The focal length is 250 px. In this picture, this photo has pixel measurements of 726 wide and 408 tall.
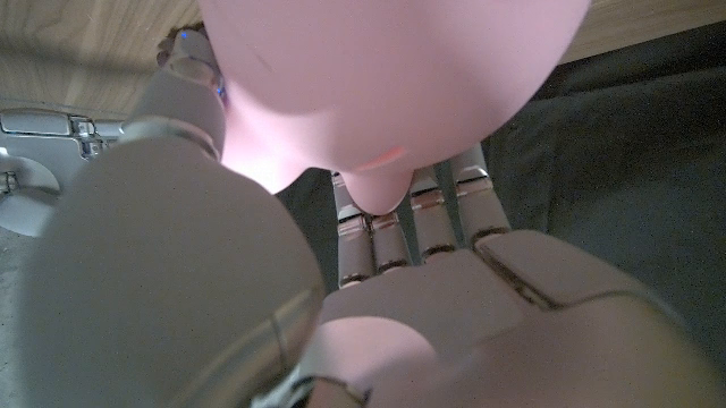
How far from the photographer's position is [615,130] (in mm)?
402

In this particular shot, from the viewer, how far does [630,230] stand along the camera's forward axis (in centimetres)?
40.5

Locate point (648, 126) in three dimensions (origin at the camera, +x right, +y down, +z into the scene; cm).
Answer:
(43.7, -11.7, 38.0)

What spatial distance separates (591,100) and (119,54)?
2.266 feet

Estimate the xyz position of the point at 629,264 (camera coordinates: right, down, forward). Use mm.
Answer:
(441, 81, 410)

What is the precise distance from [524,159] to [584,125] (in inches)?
3.73

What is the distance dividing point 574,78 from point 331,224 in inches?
25.78

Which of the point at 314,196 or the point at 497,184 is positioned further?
the point at 314,196

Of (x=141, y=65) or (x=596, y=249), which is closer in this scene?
(x=141, y=65)

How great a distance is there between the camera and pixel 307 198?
0.887 meters

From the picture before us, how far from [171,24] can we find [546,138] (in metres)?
0.575

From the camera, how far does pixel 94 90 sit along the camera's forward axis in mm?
409

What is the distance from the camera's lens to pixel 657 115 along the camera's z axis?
374 mm

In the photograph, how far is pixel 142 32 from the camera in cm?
27.8

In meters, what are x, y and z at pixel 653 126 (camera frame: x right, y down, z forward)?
(0.442, -0.116, 0.377)

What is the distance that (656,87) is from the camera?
37.2cm

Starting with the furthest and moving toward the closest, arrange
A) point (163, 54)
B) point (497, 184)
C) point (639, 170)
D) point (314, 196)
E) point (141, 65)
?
point (314, 196), point (497, 184), point (639, 170), point (141, 65), point (163, 54)

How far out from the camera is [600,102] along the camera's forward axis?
409 millimetres

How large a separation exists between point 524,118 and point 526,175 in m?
0.098

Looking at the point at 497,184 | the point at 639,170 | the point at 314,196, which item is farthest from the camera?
the point at 314,196

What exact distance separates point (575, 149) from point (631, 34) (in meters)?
0.155

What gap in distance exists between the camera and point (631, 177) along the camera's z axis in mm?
397
